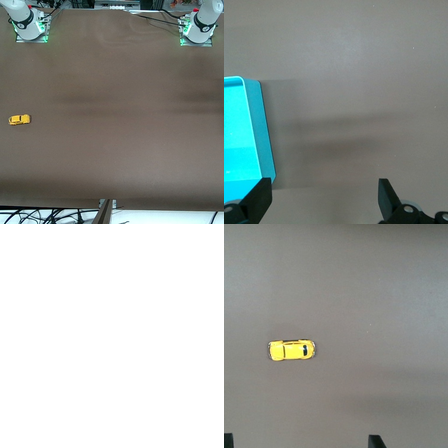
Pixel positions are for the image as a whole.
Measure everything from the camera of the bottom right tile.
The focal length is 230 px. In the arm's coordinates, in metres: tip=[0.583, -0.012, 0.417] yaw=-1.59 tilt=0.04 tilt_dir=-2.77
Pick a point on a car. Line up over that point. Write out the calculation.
Car: pixel (292, 350)
Going straight down, the gripper lands at: (309, 356)
Error right in the picture: about -0.039 m
Error up in the picture: about 0.016 m
Picture right, in the arm's axes = (cos(yaw), sin(yaw)) = (cos(-1.59), sin(-1.59)) = (-0.019, -1.000)
Picture up, in the arm's axes = (-sin(yaw), cos(yaw)) = (1.000, -0.019)
Move = error right * picture right + error up * picture up = -0.039 * (-0.019, -1.000) + 0.016 * (1.000, -0.019) = (0.017, 0.039) m
Goal = tip + move = (0.583, -0.012) + (0.017, 0.039) = (0.600, 0.027) m
Distance to move = sqrt(0.017^2 + 0.039^2) = 0.043 m
Lined up before moving (within 0.02 m)? 0.043 >= 0.02, so no
